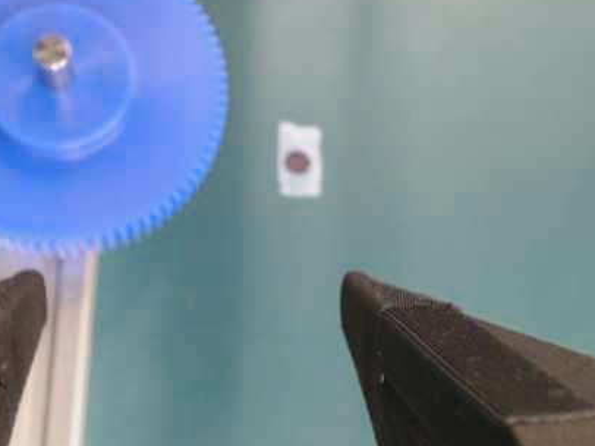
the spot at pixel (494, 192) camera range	15 in
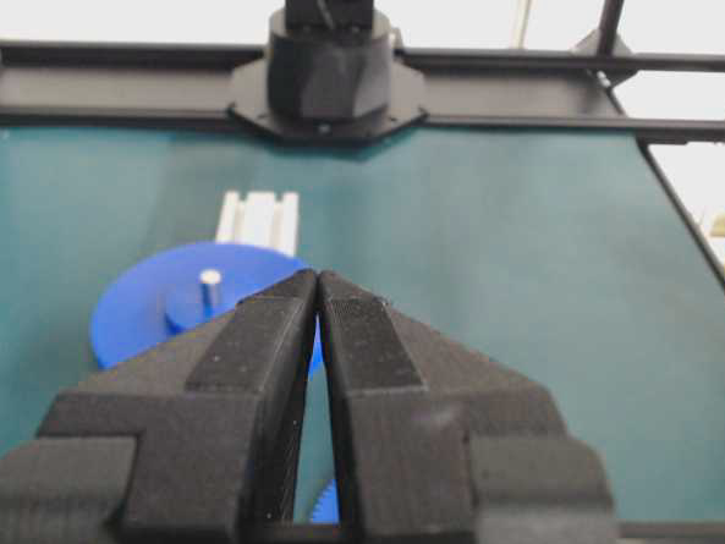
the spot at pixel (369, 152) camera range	31 in
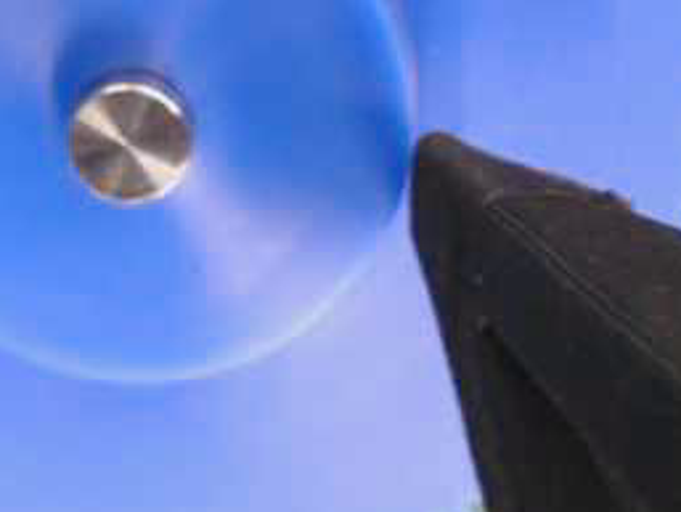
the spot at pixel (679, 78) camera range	7 in
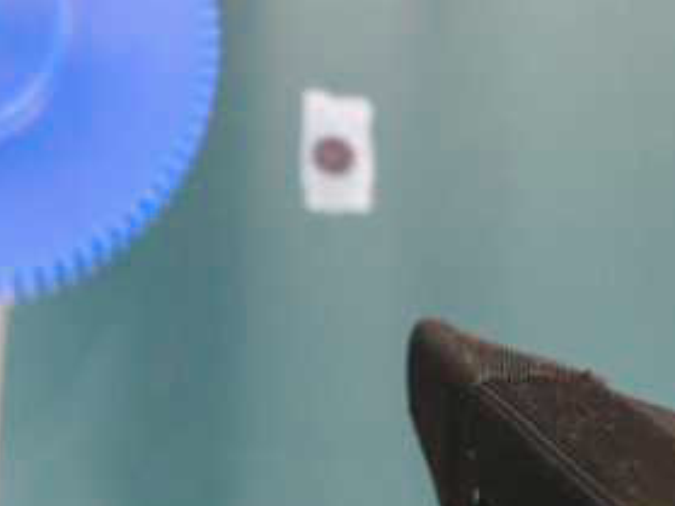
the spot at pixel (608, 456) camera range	5 in
